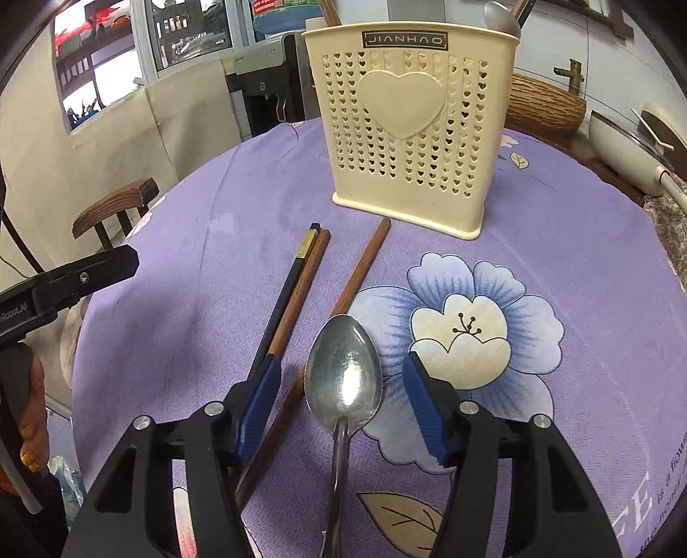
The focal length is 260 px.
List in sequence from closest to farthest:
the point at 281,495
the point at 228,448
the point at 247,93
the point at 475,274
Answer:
the point at 228,448 < the point at 281,495 < the point at 475,274 < the point at 247,93

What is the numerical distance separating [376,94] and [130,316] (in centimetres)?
25.2

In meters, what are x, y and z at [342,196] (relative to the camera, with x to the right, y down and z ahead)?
(-0.001, -0.083, 0.225)

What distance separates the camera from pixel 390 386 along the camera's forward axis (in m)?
0.12

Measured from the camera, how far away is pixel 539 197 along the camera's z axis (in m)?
0.22

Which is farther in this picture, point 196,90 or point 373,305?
point 196,90

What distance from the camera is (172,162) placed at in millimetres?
727

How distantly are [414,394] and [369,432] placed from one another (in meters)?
0.03

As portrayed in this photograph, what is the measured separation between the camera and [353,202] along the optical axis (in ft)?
0.73

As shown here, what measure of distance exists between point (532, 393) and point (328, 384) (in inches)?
4.26

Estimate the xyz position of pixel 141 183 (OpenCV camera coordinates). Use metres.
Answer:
(-0.372, -0.196, 0.351)

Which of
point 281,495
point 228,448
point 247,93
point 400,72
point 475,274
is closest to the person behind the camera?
point 228,448

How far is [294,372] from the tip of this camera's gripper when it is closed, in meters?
0.03

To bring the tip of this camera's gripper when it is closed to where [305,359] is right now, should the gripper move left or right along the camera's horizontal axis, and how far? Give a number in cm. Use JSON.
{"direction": "left", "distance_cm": 2.1}

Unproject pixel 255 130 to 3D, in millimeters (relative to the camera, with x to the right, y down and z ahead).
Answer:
(-341, -622, 855)

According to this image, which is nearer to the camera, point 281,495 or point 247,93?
point 281,495

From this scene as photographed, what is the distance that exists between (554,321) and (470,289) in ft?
0.21

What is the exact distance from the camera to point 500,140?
125 millimetres

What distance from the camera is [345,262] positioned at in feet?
0.59

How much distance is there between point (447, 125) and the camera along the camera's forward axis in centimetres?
13.2

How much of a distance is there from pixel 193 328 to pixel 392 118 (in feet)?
0.63

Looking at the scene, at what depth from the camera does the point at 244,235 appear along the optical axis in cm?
21.5

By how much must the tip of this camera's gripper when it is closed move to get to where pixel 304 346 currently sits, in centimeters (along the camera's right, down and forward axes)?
(-2.2, -0.6, 1.3)

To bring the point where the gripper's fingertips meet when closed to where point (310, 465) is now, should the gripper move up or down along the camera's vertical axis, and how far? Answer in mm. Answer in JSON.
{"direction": "down", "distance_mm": 43}

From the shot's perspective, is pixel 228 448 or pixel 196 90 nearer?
pixel 228 448

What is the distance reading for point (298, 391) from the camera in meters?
0.12

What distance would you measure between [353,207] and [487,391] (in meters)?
0.18
